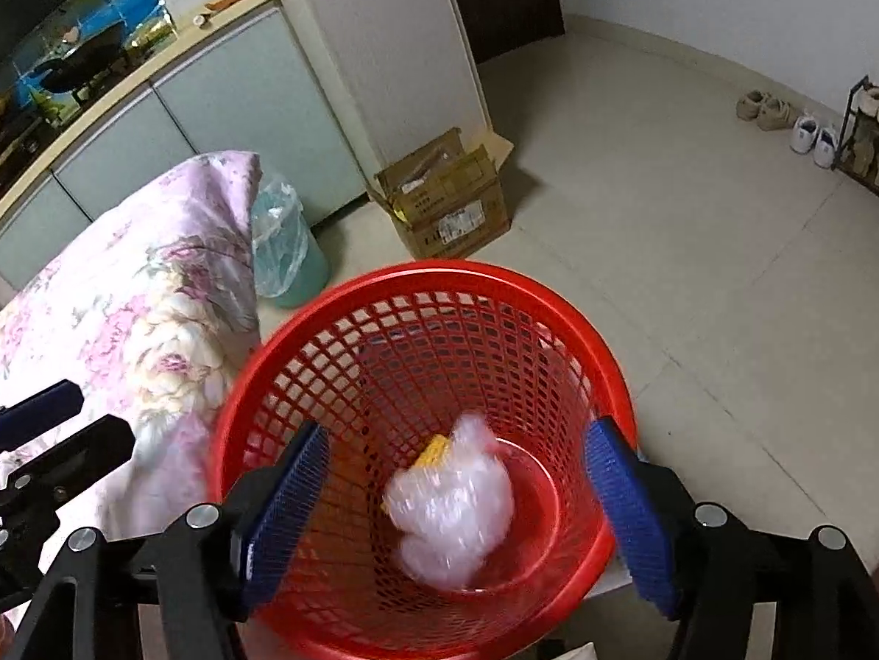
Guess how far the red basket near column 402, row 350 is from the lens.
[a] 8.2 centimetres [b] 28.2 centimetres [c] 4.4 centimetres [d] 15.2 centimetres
[b]

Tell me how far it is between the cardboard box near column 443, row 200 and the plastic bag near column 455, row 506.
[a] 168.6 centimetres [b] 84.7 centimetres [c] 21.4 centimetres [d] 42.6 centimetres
[b]

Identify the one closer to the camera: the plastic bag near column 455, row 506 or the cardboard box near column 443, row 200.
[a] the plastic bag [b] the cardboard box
[a]

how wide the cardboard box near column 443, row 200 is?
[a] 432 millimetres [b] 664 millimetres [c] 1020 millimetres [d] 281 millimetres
[d]

